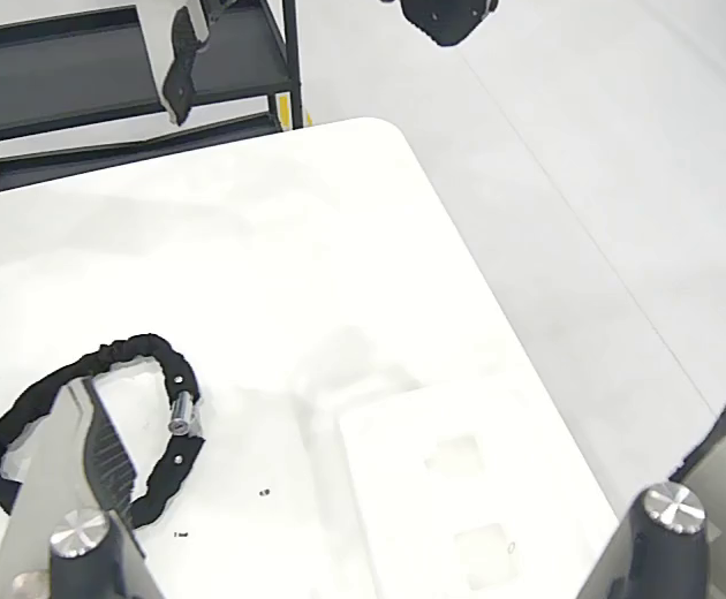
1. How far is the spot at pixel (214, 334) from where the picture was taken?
About 60.4 cm.
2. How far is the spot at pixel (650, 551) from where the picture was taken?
About 7.3 cm.
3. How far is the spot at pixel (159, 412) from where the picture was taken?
About 55.4 cm.
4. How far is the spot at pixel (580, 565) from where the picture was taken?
About 44.9 cm.
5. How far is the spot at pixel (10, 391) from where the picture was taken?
About 56.1 cm.
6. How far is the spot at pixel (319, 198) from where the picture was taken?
About 70.9 cm.
